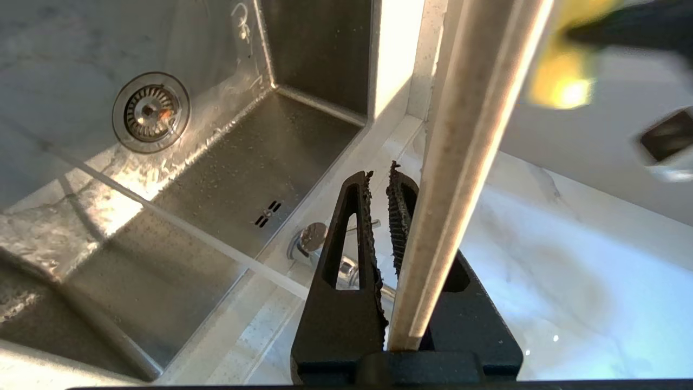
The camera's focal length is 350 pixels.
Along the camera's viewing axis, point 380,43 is 51.5 cm out.
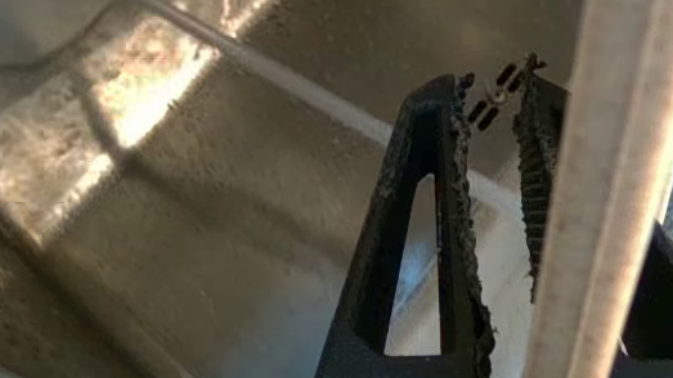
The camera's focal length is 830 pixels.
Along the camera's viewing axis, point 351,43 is 52.6 cm out.
